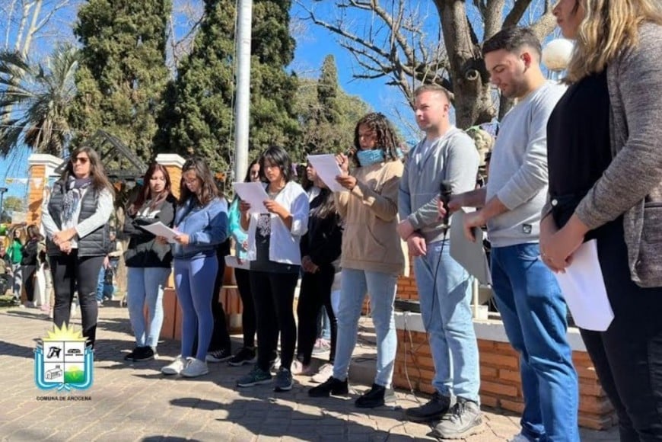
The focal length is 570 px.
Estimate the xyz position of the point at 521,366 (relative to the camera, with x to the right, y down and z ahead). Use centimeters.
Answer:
(101, 77, 301)

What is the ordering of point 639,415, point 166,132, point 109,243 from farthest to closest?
point 166,132
point 109,243
point 639,415

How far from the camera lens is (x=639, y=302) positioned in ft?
4.98

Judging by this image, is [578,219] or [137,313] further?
[137,313]

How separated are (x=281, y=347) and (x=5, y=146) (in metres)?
22.7

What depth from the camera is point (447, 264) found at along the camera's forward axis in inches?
131

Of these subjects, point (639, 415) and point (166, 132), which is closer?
point (639, 415)

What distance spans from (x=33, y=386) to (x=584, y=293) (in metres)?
4.43

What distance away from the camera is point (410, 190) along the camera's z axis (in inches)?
142

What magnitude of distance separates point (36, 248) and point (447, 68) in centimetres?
1093

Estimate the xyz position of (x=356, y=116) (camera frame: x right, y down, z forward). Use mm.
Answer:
(1471, -5994, 32781)

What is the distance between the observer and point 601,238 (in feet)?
5.37

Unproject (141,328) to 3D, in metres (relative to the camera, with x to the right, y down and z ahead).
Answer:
(-1.88, 1.07, 5.64)

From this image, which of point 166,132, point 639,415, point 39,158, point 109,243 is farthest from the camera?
point 166,132

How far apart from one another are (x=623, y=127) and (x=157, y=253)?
4666 millimetres

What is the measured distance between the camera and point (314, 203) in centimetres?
520

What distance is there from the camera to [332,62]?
32812mm

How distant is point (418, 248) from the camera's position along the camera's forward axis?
10.9ft

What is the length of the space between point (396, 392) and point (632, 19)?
11.0 feet

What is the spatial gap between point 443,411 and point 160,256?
10.5ft

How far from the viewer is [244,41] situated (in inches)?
328

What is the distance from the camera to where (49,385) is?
4.50 metres

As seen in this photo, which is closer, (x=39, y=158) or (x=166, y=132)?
(x=39, y=158)
